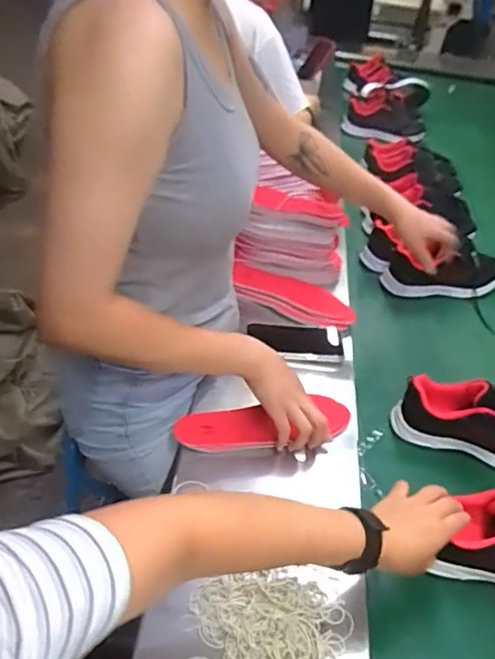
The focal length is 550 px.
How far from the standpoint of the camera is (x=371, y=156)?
1499 millimetres

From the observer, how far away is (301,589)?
0.560 m

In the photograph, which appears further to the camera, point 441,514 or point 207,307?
point 207,307

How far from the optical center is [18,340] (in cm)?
162.2

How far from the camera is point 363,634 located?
1.774 ft

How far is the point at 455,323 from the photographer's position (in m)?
1.044

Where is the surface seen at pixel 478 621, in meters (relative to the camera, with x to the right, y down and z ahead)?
(0.264, 0.333, 0.573)

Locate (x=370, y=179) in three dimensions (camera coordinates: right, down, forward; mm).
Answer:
(194, -227, 913)

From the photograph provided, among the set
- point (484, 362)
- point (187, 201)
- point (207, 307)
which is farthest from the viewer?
point (484, 362)

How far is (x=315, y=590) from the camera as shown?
0.566m

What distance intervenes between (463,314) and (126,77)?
31.03 inches

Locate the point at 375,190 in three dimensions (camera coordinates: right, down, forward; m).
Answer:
(0.203, -0.210, 0.912)

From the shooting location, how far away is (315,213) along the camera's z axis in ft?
3.298

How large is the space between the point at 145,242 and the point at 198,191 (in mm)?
86

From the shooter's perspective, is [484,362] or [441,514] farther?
[484,362]

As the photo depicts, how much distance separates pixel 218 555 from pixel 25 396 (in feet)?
4.291

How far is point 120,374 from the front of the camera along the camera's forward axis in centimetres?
74.6

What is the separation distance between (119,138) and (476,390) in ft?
1.798

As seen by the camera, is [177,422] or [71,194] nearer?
[71,194]

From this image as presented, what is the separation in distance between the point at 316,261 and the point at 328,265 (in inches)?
1.05

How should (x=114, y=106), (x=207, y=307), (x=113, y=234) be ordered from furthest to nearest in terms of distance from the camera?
(x=207, y=307)
(x=113, y=234)
(x=114, y=106)

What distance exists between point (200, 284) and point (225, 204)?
11.5cm

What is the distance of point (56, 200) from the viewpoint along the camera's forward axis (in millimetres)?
536
